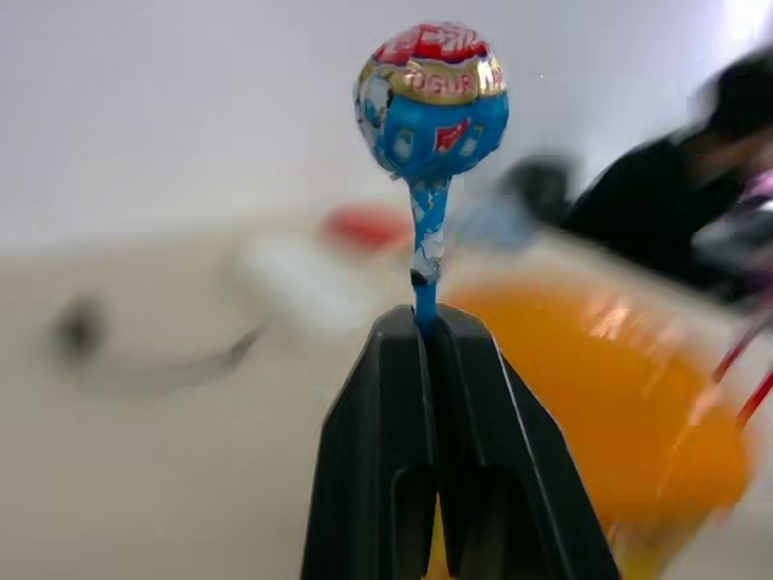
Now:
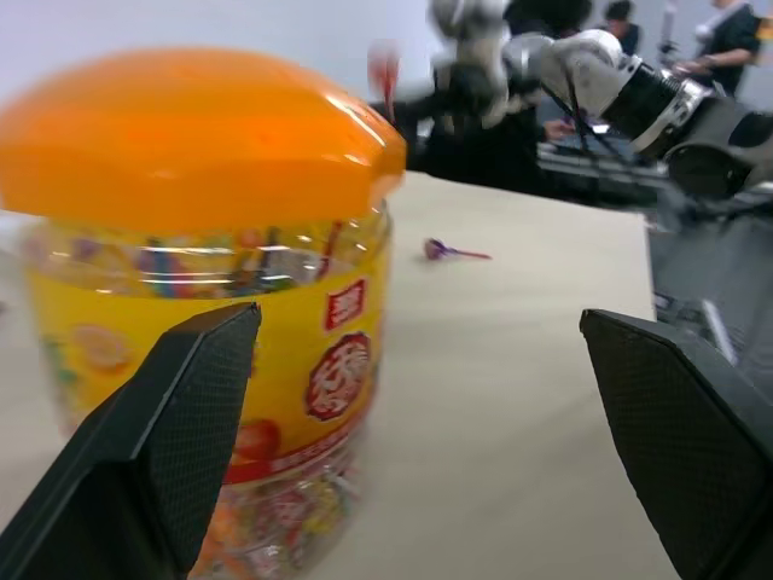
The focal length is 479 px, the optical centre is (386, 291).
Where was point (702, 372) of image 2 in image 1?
on the gripper
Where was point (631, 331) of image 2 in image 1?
on the gripper
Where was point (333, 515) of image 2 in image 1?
out of view
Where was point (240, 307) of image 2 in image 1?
on the gripper
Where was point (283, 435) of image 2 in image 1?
out of view
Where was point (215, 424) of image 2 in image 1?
on the gripper
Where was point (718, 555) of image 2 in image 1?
on the gripper
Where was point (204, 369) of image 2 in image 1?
on the gripper
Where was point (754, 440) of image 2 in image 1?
on the gripper
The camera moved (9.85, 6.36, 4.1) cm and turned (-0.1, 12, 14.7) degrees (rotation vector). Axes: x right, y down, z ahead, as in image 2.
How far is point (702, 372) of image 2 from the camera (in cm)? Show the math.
In image 1: it moves with the camera, so can't triangulate
Estimated depth ≈ 6.7 cm
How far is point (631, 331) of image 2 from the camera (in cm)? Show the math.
In image 1: it moves with the camera, so can't triangulate
Estimated depth ≈ 8.4 cm
